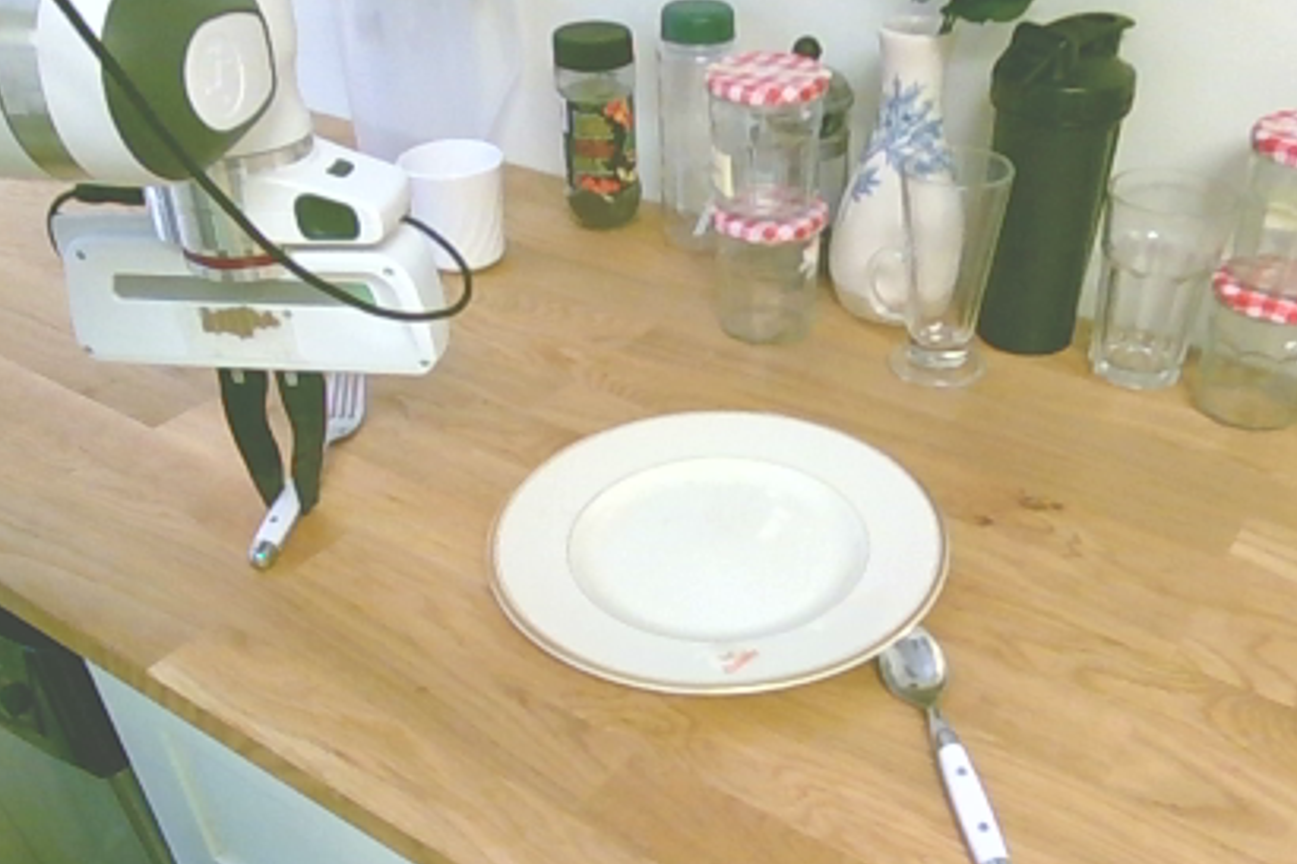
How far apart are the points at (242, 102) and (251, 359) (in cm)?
17.2
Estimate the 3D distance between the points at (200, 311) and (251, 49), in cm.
17.0
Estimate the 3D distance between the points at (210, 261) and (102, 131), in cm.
14.2
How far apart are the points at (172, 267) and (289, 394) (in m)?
0.088
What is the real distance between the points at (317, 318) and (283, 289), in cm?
2.2
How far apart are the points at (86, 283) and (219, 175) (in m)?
0.120
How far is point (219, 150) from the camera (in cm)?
53.5
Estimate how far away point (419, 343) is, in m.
0.665
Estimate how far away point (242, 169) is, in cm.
60.2
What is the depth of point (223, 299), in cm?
66.1
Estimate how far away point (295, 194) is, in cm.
61.1
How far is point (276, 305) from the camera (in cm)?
66.1
